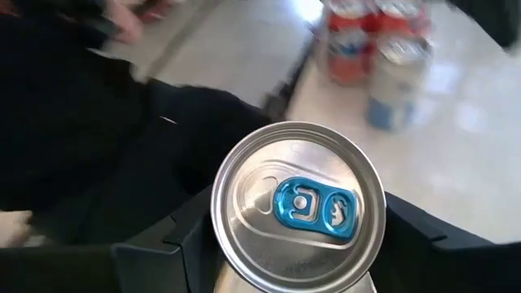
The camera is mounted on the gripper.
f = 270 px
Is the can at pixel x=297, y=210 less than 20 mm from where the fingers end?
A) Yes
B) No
B)
